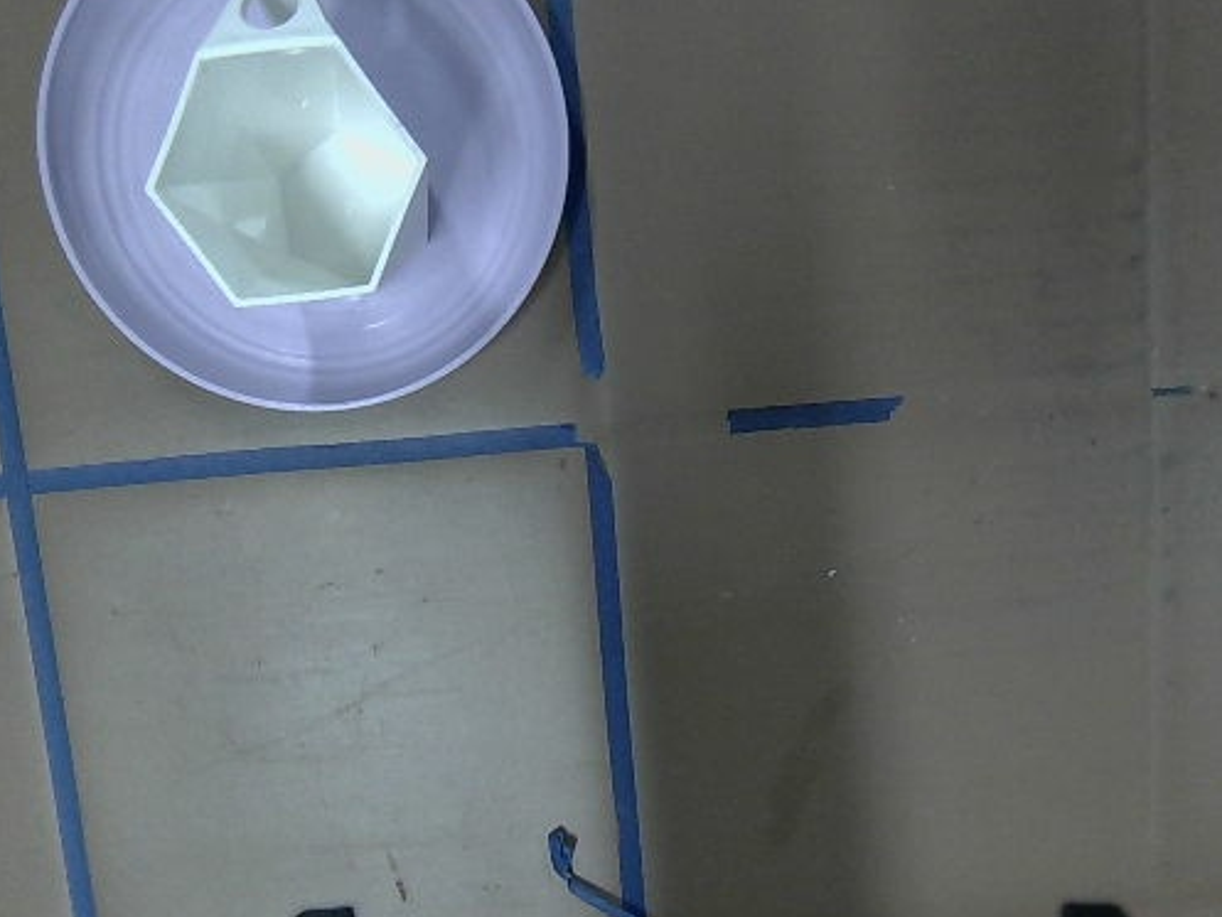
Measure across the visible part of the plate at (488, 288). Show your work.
Actual size ≈ 19.9 cm
Edges: (40, 162), (566, 162)
Size in the image = 566 - 40 = 526 px
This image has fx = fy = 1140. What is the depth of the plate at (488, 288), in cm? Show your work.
Distance = focal length · actual size / size in the image = 1140 · 19.9 / 526 = 43.1 cm
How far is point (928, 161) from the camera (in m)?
0.47
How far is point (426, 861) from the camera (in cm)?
50.2
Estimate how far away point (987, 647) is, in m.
0.50
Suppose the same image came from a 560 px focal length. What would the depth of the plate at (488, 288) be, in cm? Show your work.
Distance = focal length · actual size / size in the image = 560 · 19.9 / 526 = 21.2 cm
